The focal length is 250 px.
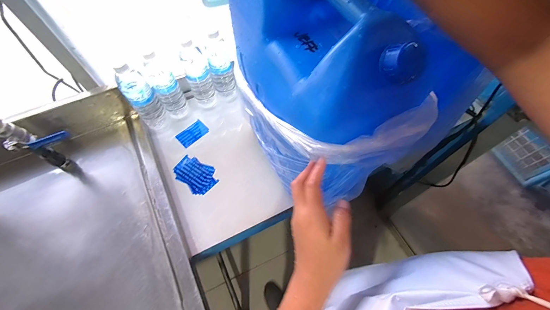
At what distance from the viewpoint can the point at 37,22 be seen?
1.457ft

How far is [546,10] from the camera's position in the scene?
22.0cm

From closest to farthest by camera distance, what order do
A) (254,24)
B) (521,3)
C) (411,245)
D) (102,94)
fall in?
(521,3)
(254,24)
(102,94)
(411,245)

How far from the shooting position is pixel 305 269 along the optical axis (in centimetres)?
29.3

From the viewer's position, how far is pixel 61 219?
0.559 m

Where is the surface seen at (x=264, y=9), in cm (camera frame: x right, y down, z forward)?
(-1.4, -19.0, 32.9)

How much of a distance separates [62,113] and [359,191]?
2.234 ft

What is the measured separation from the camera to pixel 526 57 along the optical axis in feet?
0.793

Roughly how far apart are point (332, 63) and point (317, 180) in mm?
133

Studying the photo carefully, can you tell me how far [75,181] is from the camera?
23.87 inches

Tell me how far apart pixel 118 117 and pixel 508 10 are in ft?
2.451

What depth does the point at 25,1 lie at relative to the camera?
16.59 inches

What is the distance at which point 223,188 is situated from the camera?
75.0cm

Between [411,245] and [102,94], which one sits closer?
[102,94]

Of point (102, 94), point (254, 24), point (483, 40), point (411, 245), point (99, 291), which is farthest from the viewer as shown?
point (411, 245)

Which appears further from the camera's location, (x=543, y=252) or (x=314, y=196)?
(x=543, y=252)

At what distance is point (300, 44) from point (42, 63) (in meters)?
0.565

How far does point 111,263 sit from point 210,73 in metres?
0.477

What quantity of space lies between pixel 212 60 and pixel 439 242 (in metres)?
1.404

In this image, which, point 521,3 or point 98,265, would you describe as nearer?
point 521,3

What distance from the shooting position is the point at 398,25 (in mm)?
264

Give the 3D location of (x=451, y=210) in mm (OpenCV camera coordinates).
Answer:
(1046, 327, 1495)

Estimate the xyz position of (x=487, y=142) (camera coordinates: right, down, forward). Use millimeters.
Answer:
(1080, -62, 1284)
